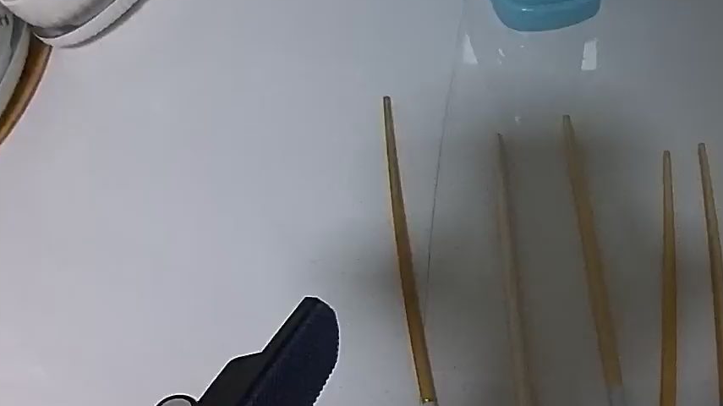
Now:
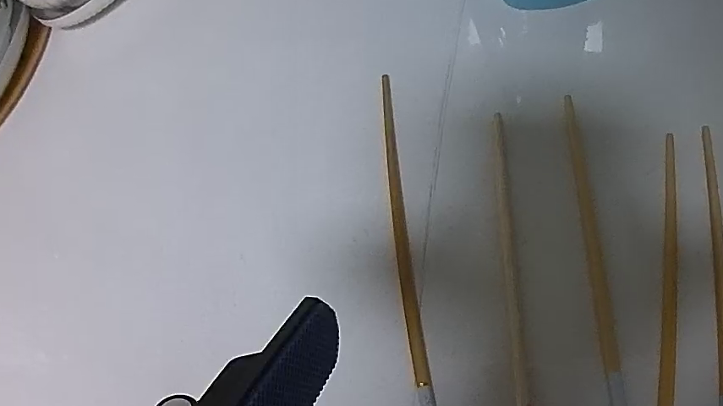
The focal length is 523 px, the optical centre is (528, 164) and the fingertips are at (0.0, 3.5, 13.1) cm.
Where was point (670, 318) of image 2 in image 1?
[670, 331]
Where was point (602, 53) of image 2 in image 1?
[598, 71]
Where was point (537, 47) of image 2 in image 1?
[535, 67]
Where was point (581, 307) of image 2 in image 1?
[583, 322]
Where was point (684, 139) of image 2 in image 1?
[681, 157]
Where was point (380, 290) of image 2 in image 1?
[383, 306]
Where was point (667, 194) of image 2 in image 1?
[665, 209]
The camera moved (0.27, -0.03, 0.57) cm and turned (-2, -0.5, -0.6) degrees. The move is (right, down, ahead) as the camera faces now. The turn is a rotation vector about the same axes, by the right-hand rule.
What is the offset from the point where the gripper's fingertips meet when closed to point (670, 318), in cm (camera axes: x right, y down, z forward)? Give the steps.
In image 1: (670, 331)
Lens distortion: small
Without the rotation = (670, 331) rotated by (2, 0.5, 0.6) degrees = (672, 313)
Shift in y = 313 - 318 = -5 px, too small to triangulate
Depth ~ 27.6 cm
Right of the camera ~ 7.9 cm
Down from the camera ~ 8.6 cm
Offset = (right, down, depth) - fingertips = (7.9, 8.6, 27.6) - (0.0, 3.5, 13.1) = (7.9, 5.1, 14.5) cm
Would closing now pinch that exact spot? no
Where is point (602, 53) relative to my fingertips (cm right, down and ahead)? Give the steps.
In image 1: (598, 71)
Lens distortion: small
Without the rotation = (598, 71) rotated by (2, 0.5, 0.6) degrees = (604, 53)
Shift in x = 604 - 602 = 2 px, too small to triangulate
Depth ~ 34.2 cm
Right of the camera ~ 4.9 cm
Down from the camera ~ -7.4 cm
Offset = (right, down, depth) - fingertips = (4.9, -7.4, 34.2) - (0.0, 3.5, 13.1) = (4.9, -10.9, 21.1) cm
Would closing now pinch that exact spot? no
